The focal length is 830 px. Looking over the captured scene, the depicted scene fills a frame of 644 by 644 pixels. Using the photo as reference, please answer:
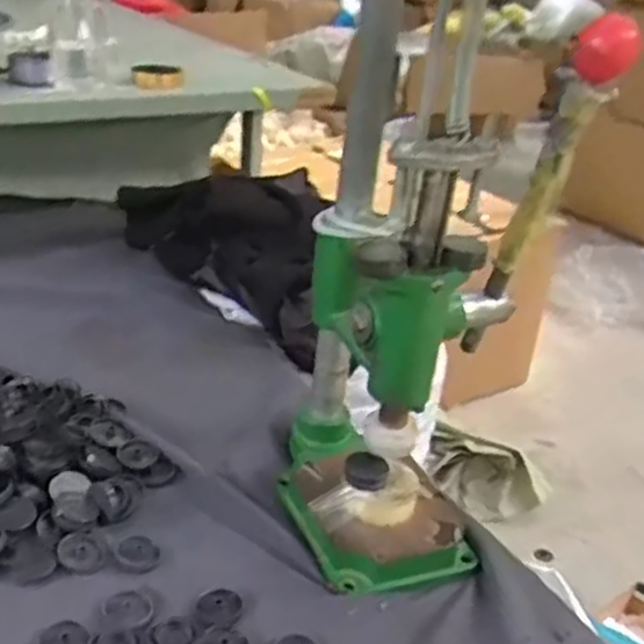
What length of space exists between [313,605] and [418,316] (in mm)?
212

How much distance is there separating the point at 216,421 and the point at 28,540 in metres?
0.216

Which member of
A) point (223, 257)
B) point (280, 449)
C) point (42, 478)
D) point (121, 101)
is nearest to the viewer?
point (42, 478)

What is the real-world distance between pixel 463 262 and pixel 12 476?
0.366 meters

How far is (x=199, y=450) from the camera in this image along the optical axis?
2.309 feet

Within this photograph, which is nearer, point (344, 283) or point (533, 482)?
point (344, 283)

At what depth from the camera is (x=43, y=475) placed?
62.1 centimetres

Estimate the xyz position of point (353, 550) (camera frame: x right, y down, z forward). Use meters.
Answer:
(0.023, 0.165, 0.586)

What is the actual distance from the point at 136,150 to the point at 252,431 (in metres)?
0.584

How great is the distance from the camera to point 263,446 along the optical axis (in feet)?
2.347

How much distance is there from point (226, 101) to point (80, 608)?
754 mm

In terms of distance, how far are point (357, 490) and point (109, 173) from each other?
716 millimetres

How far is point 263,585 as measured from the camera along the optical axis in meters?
0.568

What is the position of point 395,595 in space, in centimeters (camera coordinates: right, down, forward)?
(5.2, 19.6, 57.9)

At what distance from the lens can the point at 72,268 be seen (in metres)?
1.050

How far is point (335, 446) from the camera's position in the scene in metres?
0.712

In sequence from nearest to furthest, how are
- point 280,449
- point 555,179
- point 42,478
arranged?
1. point 555,179
2. point 42,478
3. point 280,449

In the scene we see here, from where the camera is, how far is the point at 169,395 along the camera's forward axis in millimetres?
772

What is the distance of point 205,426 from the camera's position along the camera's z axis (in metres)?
0.732

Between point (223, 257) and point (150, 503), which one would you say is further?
point (223, 257)

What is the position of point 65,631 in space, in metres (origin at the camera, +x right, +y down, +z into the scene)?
(-0.166, 0.200, 0.507)

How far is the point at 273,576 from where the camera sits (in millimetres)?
577

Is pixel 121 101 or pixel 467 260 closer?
pixel 467 260
